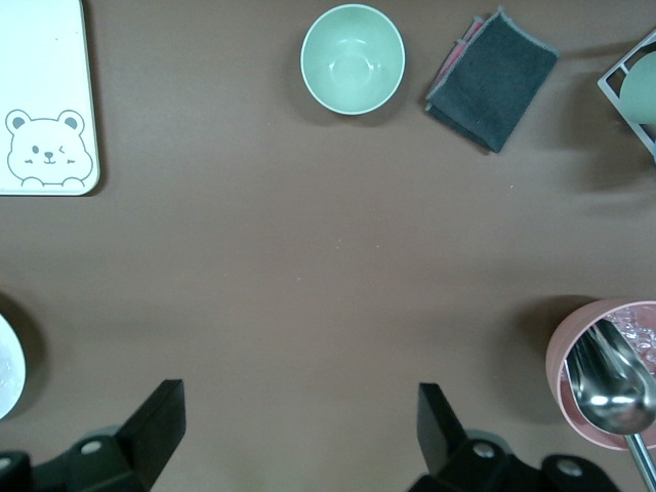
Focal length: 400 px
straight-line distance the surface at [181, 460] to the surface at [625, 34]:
85.5 cm.
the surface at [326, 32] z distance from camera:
46.5 cm.
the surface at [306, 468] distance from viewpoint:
60.9 cm.
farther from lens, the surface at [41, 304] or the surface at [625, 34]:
The surface at [41, 304].
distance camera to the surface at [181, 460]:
61.1 cm.
